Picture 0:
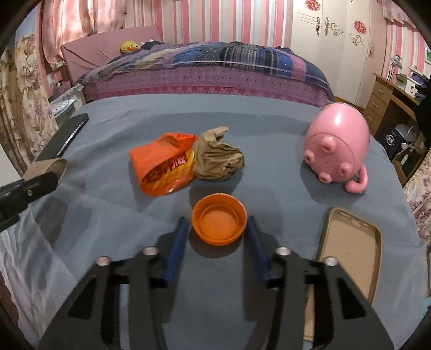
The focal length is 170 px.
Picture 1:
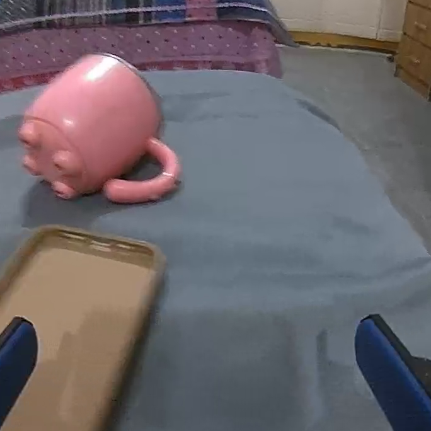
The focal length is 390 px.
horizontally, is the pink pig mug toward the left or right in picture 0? right
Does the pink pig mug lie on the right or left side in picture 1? left
